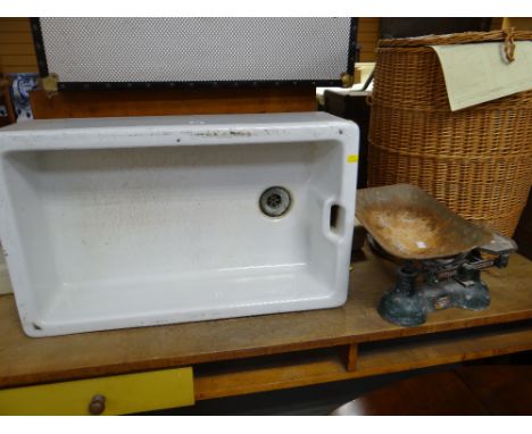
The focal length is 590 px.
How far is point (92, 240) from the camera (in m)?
1.33
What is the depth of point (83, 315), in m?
1.25
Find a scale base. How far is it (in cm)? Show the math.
Position in the image: (430, 298)
Opposite edges: (379, 305), (488, 291)
Apparent size = sqrt((488 - 379)^2 + (305 - 291)^2) = 110 px
Actual size: about 24.0 cm
Distance = focal length * actual size / apparent size = 590 * 24.0 / 110 = 128.7 cm
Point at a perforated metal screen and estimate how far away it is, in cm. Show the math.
Position in the image: (194, 50)
Opposite edges: (38, 50), (351, 48)
Apparent size = sqrt((351 - 38)^2 + (50 - 48)^2) = 313 px
Actual size: about 68.8 cm
Distance = focal length * actual size / apparent size = 590 * 68.8 / 313 = 129.7 cm
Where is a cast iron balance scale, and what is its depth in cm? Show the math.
Position in the image: (429, 252)
Opposite edges: (359, 190), (488, 306)
Apparent size = sqrt((488 - 359)^2 + (306 - 190)^2) = 173 px
Actual size: about 38.7 cm
Distance = focal length * actual size / apparent size = 590 * 38.7 / 173 = 132.0 cm
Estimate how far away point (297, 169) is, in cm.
136.2
